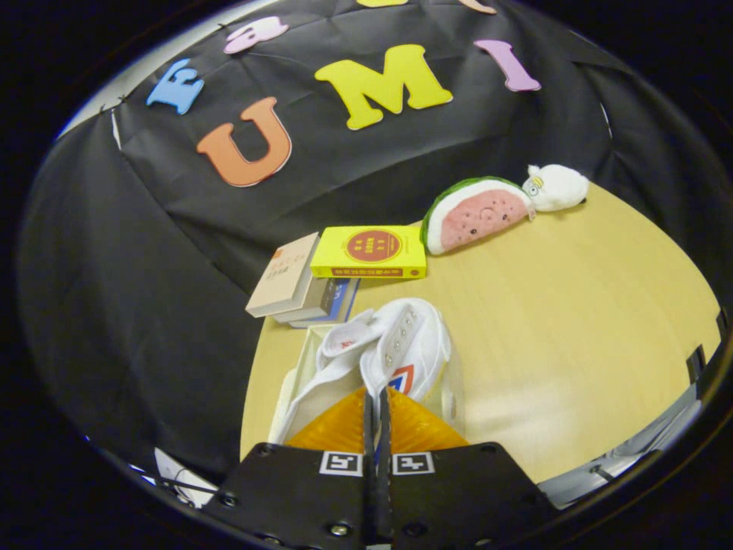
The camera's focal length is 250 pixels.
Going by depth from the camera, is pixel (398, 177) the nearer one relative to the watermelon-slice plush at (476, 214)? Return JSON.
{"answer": false}
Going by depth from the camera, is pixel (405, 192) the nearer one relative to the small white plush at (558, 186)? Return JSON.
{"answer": false}
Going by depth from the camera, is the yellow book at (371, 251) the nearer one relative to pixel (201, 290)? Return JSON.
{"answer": true}
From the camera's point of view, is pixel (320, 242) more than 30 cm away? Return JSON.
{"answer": true}
